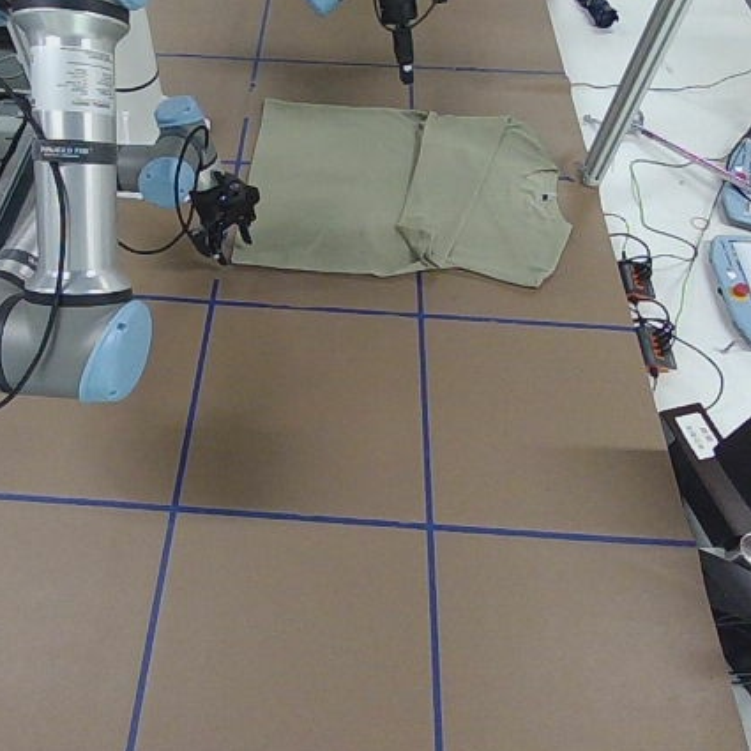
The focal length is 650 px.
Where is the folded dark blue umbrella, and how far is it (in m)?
(601, 11), 1.968 m
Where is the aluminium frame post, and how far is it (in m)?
(592, 163), 1.384 m
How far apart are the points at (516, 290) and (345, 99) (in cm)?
68.4
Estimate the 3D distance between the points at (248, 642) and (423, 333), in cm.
60.5
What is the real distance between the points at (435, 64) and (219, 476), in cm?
123.2
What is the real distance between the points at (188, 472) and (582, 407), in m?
0.68
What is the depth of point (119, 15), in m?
0.66
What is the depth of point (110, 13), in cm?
64.7
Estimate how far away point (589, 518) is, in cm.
101.4
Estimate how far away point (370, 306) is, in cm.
125.0
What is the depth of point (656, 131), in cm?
170.7
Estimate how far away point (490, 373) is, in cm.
116.5
